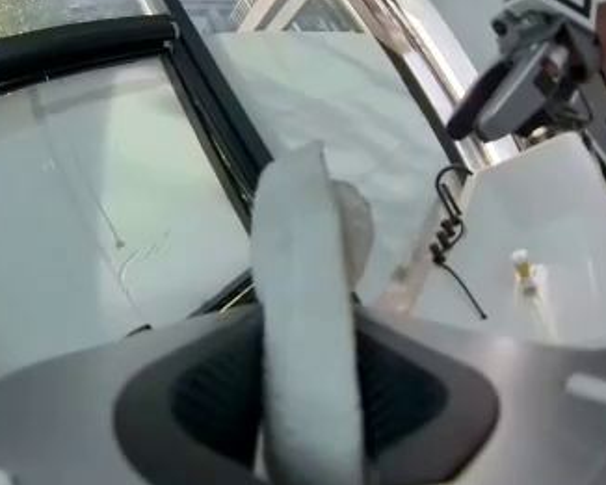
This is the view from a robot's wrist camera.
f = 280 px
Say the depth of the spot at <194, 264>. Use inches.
roughly 27.5 in
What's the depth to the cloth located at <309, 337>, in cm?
roughly 10.4 cm
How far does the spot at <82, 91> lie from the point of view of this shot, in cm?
roughly 53.0 cm
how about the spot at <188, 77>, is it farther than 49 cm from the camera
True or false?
true
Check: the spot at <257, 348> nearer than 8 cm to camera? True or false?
false
